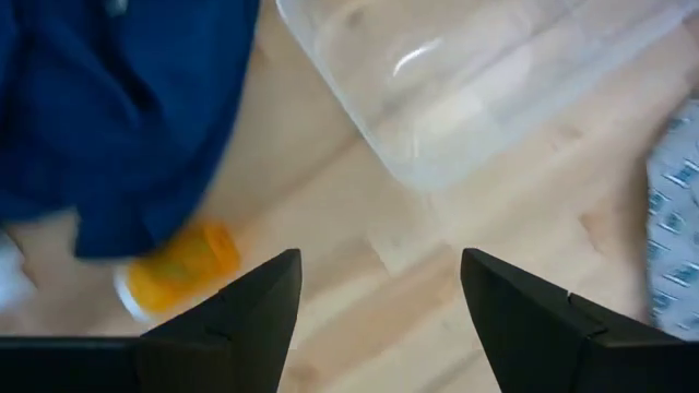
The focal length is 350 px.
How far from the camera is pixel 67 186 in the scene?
21.3 centimetres

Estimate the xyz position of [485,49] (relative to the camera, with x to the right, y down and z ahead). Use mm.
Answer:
(97, -110, 257)

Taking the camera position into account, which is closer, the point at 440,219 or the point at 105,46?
the point at 105,46

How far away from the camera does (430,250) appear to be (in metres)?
0.267

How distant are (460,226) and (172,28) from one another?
0.749 ft

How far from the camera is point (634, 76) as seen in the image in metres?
0.261

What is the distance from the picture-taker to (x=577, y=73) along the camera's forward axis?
26.0cm

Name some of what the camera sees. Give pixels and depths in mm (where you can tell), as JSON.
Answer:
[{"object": "orange pack", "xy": [180, 268], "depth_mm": 234}, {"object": "clear container", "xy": [470, 76]}]

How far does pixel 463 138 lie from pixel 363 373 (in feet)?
0.639

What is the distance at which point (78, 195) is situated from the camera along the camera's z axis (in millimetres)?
219

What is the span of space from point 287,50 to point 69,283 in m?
0.237

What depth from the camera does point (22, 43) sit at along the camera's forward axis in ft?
0.595

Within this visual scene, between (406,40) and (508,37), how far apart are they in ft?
0.246

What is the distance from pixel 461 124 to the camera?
261 millimetres

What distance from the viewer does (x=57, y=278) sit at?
26.1 cm

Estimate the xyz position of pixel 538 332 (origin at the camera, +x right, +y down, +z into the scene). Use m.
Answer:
(0.037, 0.026, 0.070)
